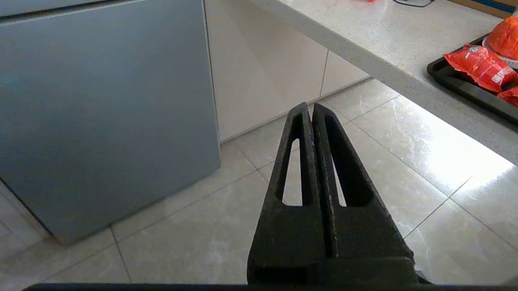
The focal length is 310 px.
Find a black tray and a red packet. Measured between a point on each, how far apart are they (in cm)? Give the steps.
Black tray: pixel (477, 91), depth ~ 38.5 cm
Red packet: pixel (482, 67), depth ~ 41.2 cm
Offset across the image ~ 4.1 cm
Depth offset = 41.2 - 38.5 = 2.7 cm
Total distance = sqrt(offset across the image**2 + depth offset**2) = sqrt(4.1**2 + 2.7**2) = 4.9 cm
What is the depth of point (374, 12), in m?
0.601
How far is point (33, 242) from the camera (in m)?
1.023
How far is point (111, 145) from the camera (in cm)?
90.2
